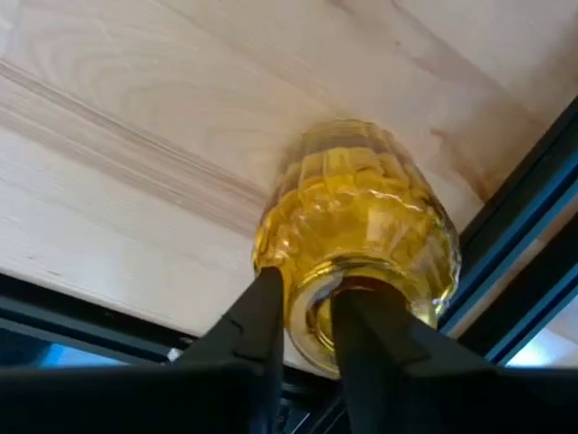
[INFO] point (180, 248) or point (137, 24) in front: Point (137, 24).
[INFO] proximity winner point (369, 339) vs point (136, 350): Point (369, 339).
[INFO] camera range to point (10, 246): 0.176 m.
